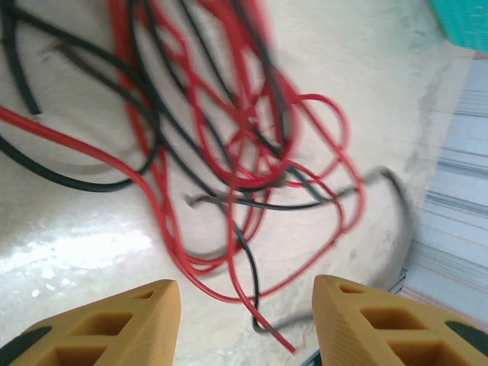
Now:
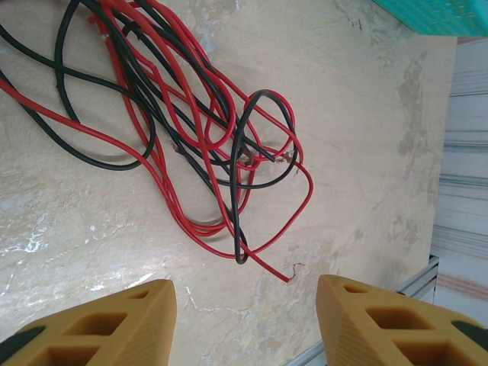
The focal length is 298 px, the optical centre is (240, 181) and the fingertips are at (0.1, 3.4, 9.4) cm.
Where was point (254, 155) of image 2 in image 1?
[285, 178]
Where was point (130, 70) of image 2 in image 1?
[144, 40]
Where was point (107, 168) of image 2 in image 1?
[80, 190]
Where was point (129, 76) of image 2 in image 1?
[139, 48]
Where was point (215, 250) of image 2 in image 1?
[209, 289]
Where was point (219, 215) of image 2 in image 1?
[224, 244]
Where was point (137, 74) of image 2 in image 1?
[155, 49]
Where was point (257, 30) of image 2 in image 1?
[310, 5]
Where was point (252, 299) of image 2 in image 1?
[242, 335]
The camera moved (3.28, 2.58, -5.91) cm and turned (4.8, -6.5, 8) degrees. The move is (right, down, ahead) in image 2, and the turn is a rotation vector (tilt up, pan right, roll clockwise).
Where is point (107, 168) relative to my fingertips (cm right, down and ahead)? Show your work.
Same point in image 1: (80, 190)
Lens distortion: small
Corrected for the turn = (80, 190) rotated by (-4.8, 6.5, -8) degrees = (124, 233)
Disparity in y = 233 - 168 = 65 px
Pixels from centre = 233 - 181 = 52 px
Depth = (focal length * move down - pixels from centre * move ahead) / disparity = (298 * 2.58 - 52 * (-5.91)) / 65 = (768.84 - (-307.32)) / 65 = 1076.16 / 65 = 16.6 cm
Right of the camera = (x - centre x) * depth / focal length = (107 - 240) * 16.6 / 298 = -7.4 cm
Down from the camera = (y - centre y) * depth / focal length = (168 - 181) * 16.6 / 298 = -0.7 cm
Offset = (right, down, depth) - fingertips = (-7.4, -0.7, 16.6) - (0.1, 3.4, 9.4) = (-7.5, -4.1, 7.2) cm
Would the fingertips close on that exact spot? no
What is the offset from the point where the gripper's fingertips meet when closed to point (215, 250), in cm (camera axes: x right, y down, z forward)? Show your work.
Same point in image 1: (209, 289)
Lens distortion: small
Corrected for the turn = (209, 289) rotated by (-4.8, 6.5, -8) degrees = (260, 319)
Disparity in y = 319 - 250 = 69 px
Pixels from centre = 319 - 181 = 138 px
Depth = (focal length * move down - pixels from centre * move ahead) / disparity = (298 * 2.58 - 138 * (-5.91)) / 69 = (768.84 - (-815.58)) / 69 = 1584.42 / 69 = 23.0 cm
Right of the camera = (x - centre x) * depth / focal length = (215 - 240) * 23.0 / 298 = -1.9 cm
Down from the camera = (y - centre y) * depth / focal length = (250 - 181) * 23.0 / 298 = 5.3 cm
Offset = (right, down, depth) - fingertips = (-1.9, 5.3, 23.0) - (0.1, 3.4, 9.4) = (-2.0, 1.9, 13.6) cm
Would the fingertips close on that exact spot? no
